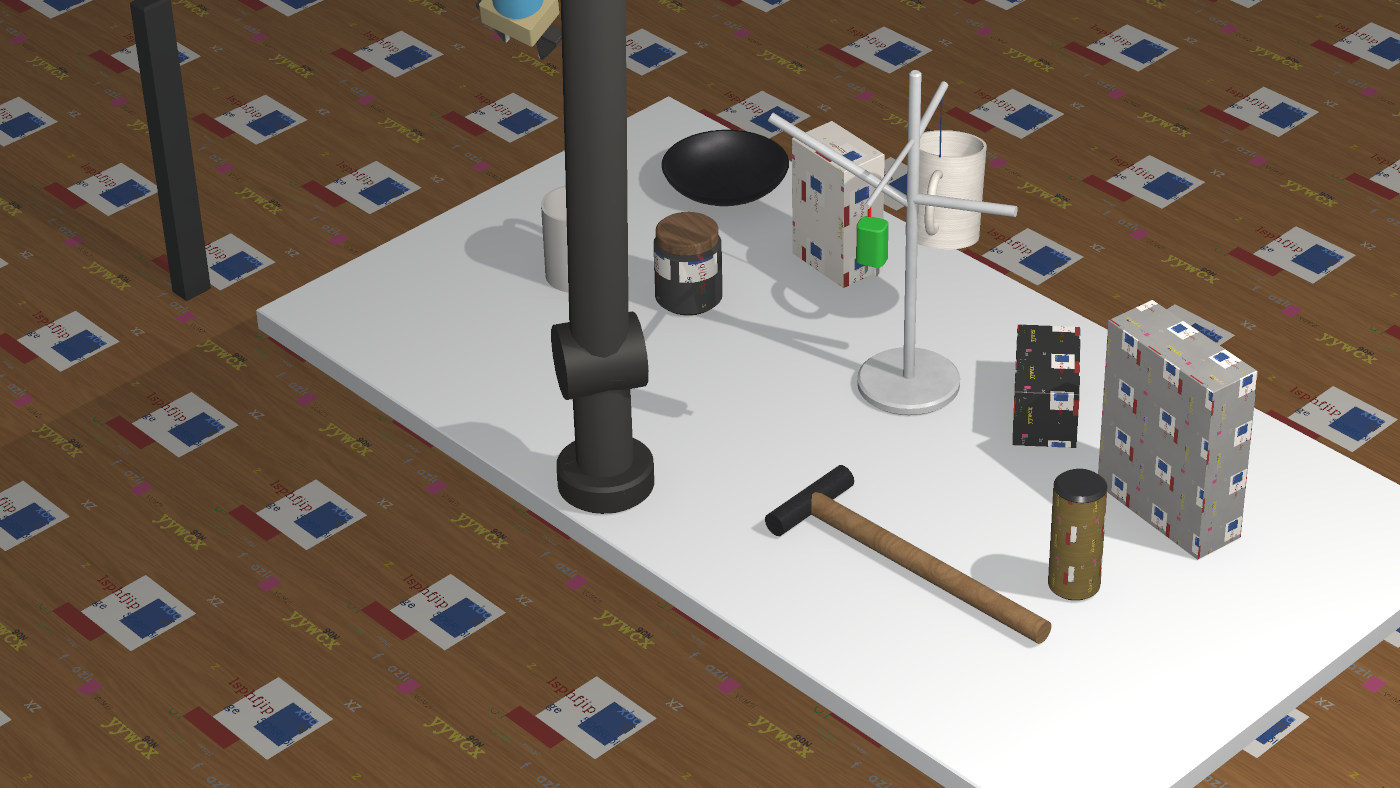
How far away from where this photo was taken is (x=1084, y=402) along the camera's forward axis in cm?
346.5

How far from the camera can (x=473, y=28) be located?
539.9 centimetres

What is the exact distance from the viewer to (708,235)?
356.8cm

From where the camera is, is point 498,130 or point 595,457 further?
point 498,130

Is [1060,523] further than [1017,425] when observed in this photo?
No

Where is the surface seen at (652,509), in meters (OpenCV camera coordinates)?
(-0.050, 0.121, 3.333)

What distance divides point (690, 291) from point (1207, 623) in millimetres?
749

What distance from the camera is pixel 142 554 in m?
4.291

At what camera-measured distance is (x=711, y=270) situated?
3.582m

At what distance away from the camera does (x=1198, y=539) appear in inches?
127.22

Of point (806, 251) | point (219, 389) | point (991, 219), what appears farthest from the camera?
point (991, 219)

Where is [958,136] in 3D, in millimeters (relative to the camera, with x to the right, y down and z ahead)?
(284, -282, 3482)

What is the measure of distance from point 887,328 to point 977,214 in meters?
0.195

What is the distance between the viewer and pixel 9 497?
4.397 m

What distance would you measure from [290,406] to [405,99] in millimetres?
842

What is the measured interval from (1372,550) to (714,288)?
0.807 m

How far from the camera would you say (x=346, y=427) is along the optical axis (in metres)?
4.508
